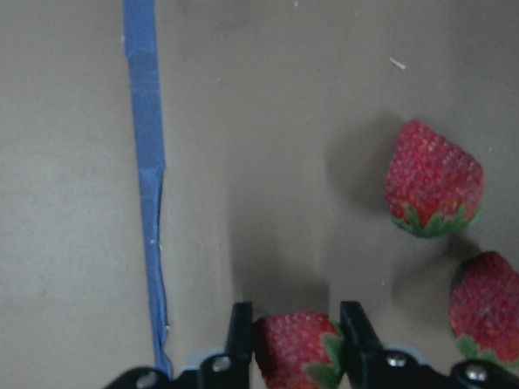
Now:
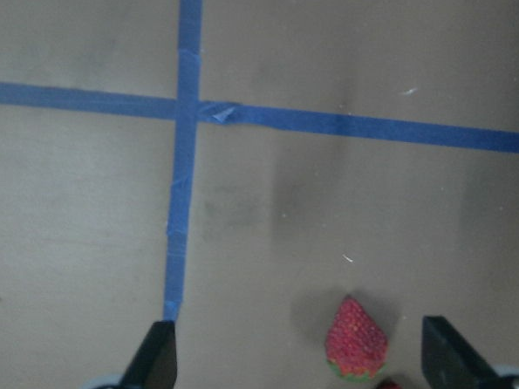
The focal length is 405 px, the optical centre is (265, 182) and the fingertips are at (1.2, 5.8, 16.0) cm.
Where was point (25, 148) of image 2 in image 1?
out of view
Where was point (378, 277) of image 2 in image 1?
[444, 91]
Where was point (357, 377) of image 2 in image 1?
[446, 220]
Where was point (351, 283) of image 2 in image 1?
[408, 104]
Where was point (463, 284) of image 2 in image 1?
out of view
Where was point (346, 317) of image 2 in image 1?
[412, 140]
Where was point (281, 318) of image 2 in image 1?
[314, 174]
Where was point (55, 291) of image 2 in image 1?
out of view
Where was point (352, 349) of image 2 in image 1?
[431, 175]
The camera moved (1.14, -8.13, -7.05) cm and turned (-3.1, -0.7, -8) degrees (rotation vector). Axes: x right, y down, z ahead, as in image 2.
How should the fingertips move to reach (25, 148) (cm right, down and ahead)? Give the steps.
Same point in image 1: out of view, so can't triangulate
Depth: about 19.2 cm
Right of the camera = (x - centre x) * depth / focal length = (25 - 265) * 19.2 / 405 = -11.4 cm
Down from the camera = (y - centre y) * depth / focal length = (148 - 182) * 19.2 / 405 = -1.6 cm
Offset = (right, down, depth) - fingertips = (-11.4, -1.6, 19.2) - (1.2, 5.8, 16.0) = (-12.6, -7.4, 3.2) cm
If I closed now, would that point be between the fingertips? no
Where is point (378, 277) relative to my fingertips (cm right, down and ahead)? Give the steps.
Same point in image 1: (444, 91)
Lens distortion: small
Without the rotation = (444, 91) rotated by (3.1, 0.7, 8) degrees = (465, 94)
Disparity in y = 94 - 277 = -183 px
Pixels from centre = 94 - 182 = -88 px
Depth = (focal length * move down - pixels from centre * move ahead) / disparity = (405 * (-8.13) - (-88) * (-7.05)) / (-183) = (-3292.65 - 620.4) / (-183) = -3913.05 / (-183) = 21.4 cm
Right of the camera = (x - centre x) * depth / focal length = (378 - 265) * 21.4 / 405 = 6.0 cm
Down from the camera = (y - centre y) * depth / focal length = (277 - 182) * 21.4 / 405 = 5.0 cm
Offset = (right, down, depth) - fingertips = (6.0, 5.0, 21.4) - (1.2, 5.8, 16.0) = (4.8, -0.8, 5.4) cm
If I closed now, would that point be between the fingertips? no
